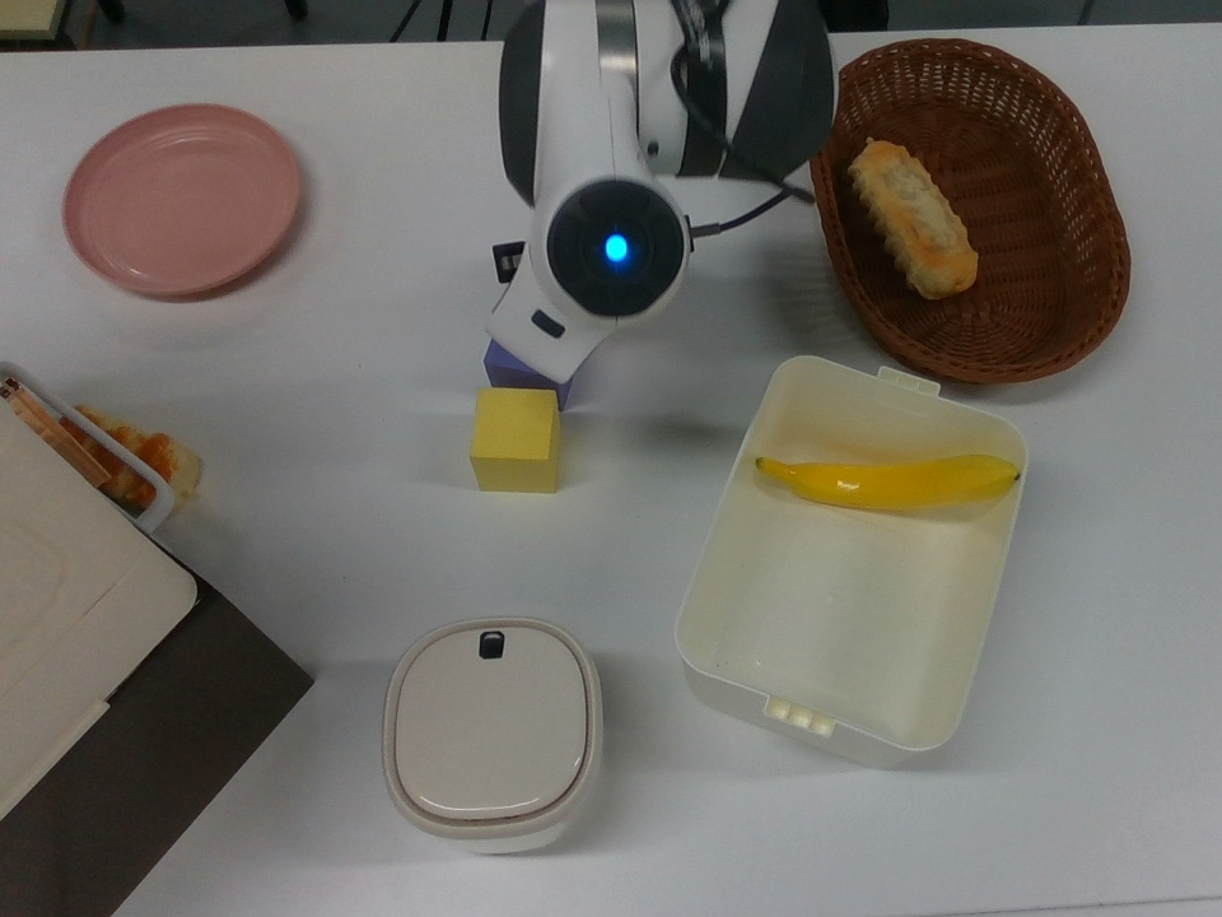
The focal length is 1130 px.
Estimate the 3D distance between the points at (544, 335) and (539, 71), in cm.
18.1
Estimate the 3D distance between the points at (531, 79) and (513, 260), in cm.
23.2
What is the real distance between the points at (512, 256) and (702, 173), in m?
0.214
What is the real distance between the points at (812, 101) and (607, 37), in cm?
11.2
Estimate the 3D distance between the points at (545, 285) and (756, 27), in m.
0.174
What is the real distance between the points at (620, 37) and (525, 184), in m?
0.090
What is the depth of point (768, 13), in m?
0.596
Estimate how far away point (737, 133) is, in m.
0.602
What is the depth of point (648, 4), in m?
0.592
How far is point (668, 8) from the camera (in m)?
0.592
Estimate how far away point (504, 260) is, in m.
0.803
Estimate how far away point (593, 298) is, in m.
0.576
